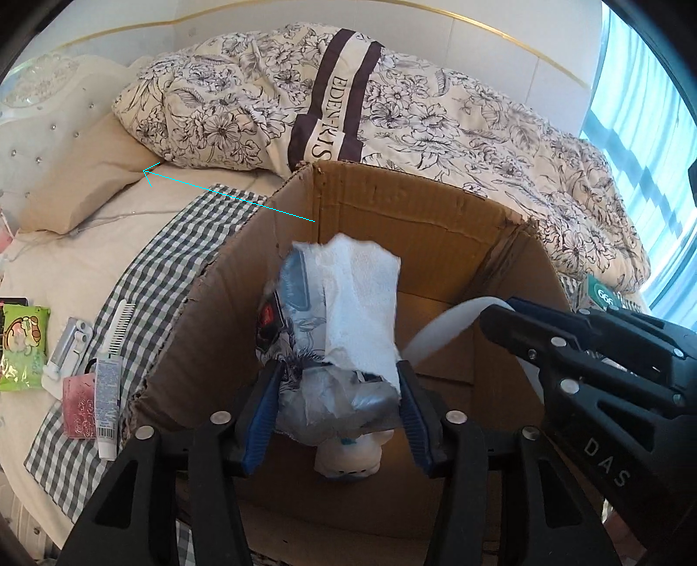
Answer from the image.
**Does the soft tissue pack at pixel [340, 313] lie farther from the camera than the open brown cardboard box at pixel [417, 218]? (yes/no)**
no

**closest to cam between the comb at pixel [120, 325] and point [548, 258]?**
point [548, 258]

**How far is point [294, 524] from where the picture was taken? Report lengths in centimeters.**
15.5

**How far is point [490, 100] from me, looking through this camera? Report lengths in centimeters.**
48.1

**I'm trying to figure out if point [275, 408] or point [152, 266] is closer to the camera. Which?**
point [275, 408]

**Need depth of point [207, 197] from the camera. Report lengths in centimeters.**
39.7

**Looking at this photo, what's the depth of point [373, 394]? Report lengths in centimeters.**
9.0

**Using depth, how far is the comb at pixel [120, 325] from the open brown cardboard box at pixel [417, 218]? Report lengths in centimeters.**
35.0

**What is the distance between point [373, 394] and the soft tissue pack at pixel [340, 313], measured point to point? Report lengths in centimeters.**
3.5

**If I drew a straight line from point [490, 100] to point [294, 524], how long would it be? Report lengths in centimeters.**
90.0

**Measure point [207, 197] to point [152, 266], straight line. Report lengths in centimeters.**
16.9

